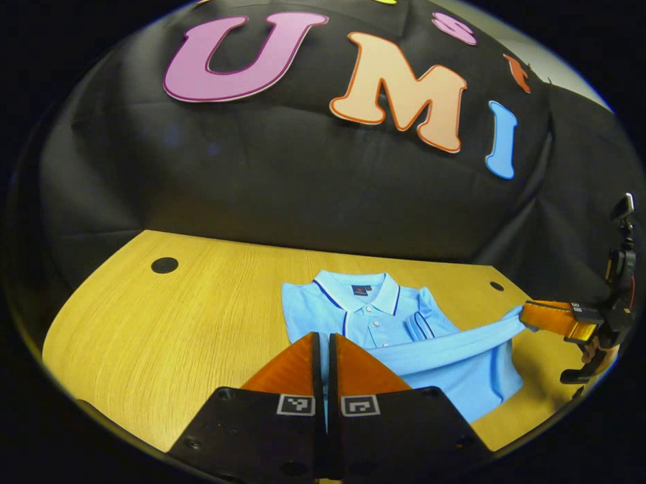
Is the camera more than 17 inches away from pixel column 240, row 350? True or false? False
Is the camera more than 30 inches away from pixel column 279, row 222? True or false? False
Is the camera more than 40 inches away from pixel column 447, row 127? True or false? False
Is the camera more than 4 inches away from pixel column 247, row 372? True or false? True
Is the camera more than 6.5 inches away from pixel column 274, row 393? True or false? False
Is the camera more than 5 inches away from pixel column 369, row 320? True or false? True
